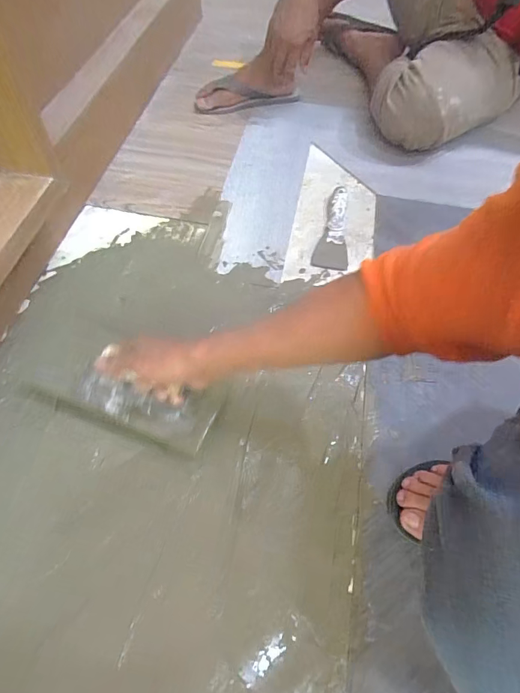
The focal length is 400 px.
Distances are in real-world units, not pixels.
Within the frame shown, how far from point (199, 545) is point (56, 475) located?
0.20 m

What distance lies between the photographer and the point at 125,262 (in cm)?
69.9

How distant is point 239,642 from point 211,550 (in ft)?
0.31

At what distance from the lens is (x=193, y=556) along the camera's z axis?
462mm

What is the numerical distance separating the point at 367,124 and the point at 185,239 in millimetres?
566

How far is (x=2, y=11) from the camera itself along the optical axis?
1.41 m

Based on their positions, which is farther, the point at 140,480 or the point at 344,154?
the point at 344,154

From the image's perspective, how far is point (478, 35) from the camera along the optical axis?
2.447ft

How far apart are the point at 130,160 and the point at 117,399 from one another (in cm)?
57.5

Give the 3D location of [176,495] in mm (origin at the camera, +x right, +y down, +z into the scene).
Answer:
(-103, 185, 492)

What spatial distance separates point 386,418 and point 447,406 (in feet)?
0.30

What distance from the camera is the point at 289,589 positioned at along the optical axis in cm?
44.3

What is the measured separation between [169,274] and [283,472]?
15.11 inches

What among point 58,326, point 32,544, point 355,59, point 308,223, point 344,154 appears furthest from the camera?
point 355,59

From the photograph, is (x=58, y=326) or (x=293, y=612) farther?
(x=58, y=326)

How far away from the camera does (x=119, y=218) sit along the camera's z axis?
744 mm

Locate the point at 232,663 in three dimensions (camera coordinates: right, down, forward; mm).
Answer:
(-28, 327, 409)

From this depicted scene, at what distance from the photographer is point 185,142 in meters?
0.90

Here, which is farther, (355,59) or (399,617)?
(355,59)

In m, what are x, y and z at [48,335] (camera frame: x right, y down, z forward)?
(-0.323, -0.016, 0.606)

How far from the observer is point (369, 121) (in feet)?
3.13

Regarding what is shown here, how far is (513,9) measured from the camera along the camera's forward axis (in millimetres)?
717

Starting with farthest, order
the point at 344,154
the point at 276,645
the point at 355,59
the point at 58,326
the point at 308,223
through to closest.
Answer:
the point at 355,59
the point at 344,154
the point at 308,223
the point at 58,326
the point at 276,645
